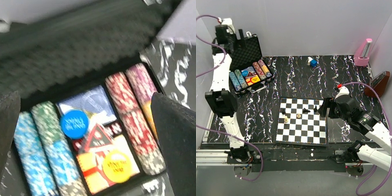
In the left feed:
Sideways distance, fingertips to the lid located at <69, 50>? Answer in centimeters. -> 2.2 left
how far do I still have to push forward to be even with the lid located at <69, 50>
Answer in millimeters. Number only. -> 124
